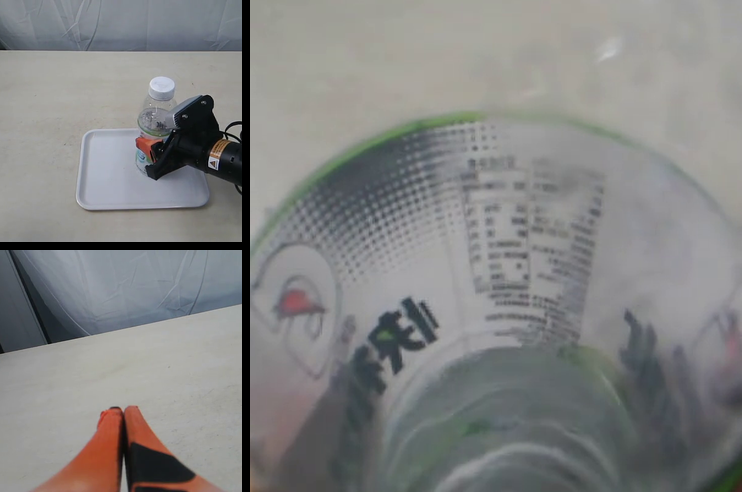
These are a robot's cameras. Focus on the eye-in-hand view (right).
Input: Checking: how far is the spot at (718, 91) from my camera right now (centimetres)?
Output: 35.8 centimetres
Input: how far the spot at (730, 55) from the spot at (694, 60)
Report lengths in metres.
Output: 0.024 metres
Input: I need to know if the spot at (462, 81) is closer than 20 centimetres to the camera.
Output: no
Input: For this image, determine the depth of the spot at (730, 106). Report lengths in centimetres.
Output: 35.0 centimetres
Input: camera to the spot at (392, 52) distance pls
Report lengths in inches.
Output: 15.4 inches
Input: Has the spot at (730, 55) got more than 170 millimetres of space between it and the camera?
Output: yes
